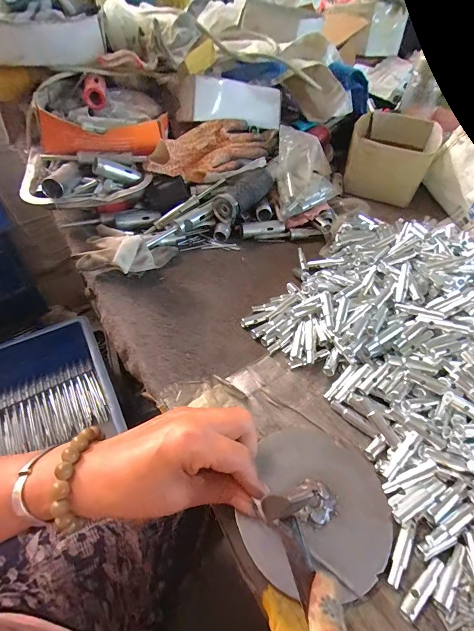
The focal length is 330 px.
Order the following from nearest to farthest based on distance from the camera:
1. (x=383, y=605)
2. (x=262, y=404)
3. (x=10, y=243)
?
(x=383, y=605) → (x=262, y=404) → (x=10, y=243)

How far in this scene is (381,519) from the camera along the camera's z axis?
0.279 m

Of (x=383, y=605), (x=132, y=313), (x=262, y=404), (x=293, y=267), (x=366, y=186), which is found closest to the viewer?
(x=383, y=605)

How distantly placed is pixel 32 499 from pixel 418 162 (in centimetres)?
66.3

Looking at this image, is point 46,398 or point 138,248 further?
point 46,398

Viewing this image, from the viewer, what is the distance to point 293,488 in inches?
11.22

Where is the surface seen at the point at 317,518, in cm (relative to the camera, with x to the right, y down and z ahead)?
(6.5, 16.4, 26.9)

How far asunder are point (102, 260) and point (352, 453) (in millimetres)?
361

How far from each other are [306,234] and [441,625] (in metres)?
0.467

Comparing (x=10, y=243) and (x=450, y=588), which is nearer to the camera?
(x=450, y=588)

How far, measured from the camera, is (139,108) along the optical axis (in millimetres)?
553

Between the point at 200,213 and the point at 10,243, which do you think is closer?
the point at 200,213

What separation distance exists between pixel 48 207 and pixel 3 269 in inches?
14.98

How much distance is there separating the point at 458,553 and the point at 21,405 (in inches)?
26.56

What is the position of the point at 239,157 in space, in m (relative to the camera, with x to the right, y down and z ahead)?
(0.005, -0.260, 0.551)

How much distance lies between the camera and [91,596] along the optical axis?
0.356 metres

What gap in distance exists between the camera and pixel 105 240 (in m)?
0.436

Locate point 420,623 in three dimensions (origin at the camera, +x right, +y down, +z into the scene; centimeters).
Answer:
(13.2, 22.2, 24.1)

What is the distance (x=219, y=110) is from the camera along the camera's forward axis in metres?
0.606

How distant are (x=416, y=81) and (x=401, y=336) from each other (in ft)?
1.912

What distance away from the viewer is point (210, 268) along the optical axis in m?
0.479

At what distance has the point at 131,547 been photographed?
37.3 centimetres

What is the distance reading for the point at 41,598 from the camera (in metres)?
0.350
